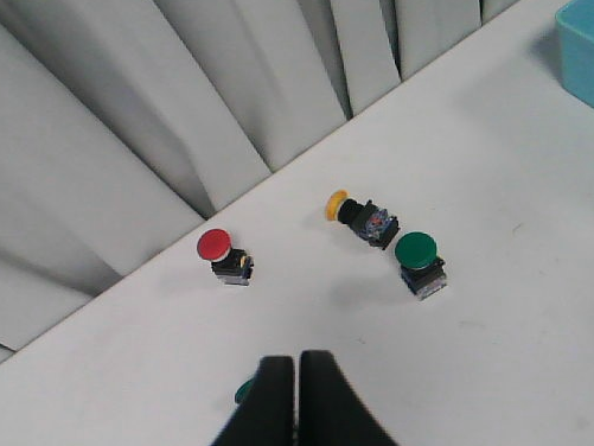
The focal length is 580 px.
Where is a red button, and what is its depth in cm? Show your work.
Position in the image: (212, 247)
Endpoints: (197, 245), (230, 245)
Apparent span = 230 - 197 = 33 px
Actual span: about 3.7 cm
Distance from the camera = focal length * actual span / apparent span = 580 * 3.7 / 33 = 65.0 cm
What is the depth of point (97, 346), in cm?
70.5
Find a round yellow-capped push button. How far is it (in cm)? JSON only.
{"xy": [333, 203], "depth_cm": 65.1}
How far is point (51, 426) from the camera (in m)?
0.673
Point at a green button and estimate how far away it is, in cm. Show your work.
Position in the image: (415, 250)
Endpoints: (395, 250), (436, 250)
Apparent span = 436 - 395 = 41 px
Actual span: about 3.8 cm
Distance from the camera = focal length * actual span / apparent span = 580 * 3.8 / 41 = 53.8 cm
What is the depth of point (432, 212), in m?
0.643
